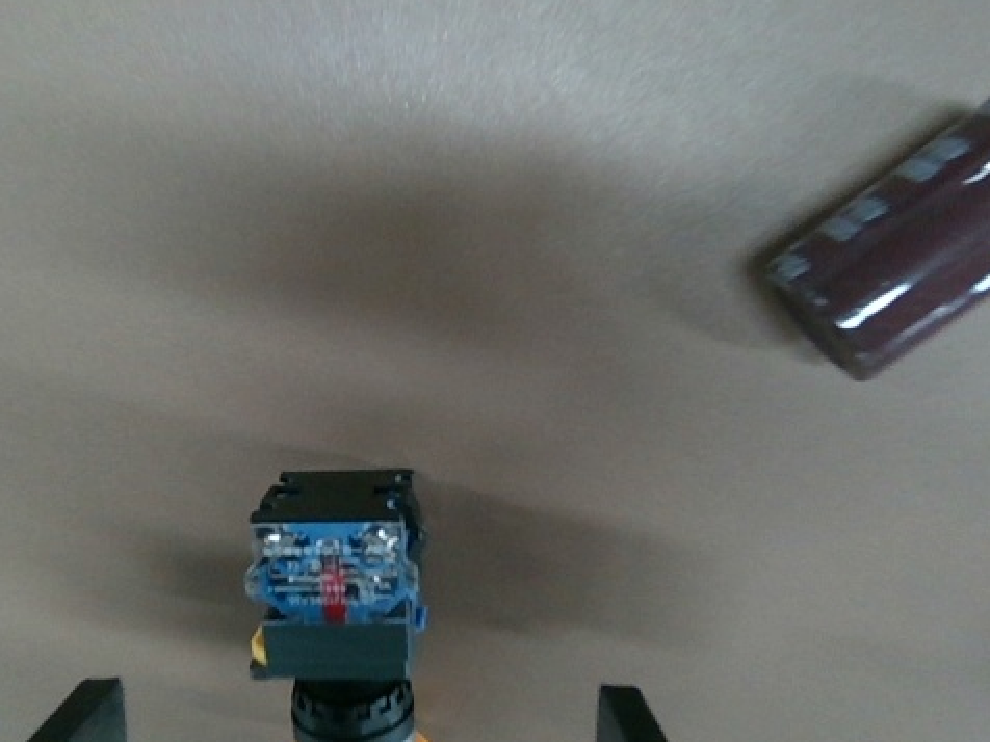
If the photo were flipped upside down, which of the yellow button @ <337, 639> or the dark brown glossy block @ <932, 229> would end up nearer the bottom edge?
The dark brown glossy block.
Reading the picture upward from its lower edge, which comes last, the yellow button @ <337, 639> or the dark brown glossy block @ <932, 229>?
The dark brown glossy block.
Would a small leftward shift of the gripper, as seen by the wrist camera, take it toward or away from the dark brown glossy block @ <932, 229>?
Away from.
To move the view from the yellow button @ <337, 639> over to the dark brown glossy block @ <932, 229>, should the camera pan left or right?
Right.
Would cropping away the right half of this picture keep the yellow button @ <337, 639> in view?
Yes.
